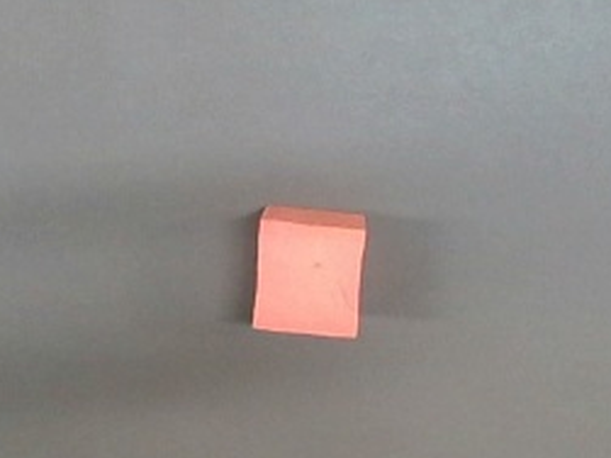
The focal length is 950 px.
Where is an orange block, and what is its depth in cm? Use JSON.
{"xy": [310, 247], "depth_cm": 52.0}
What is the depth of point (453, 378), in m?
0.593
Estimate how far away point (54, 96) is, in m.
0.563
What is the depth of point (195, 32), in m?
0.556
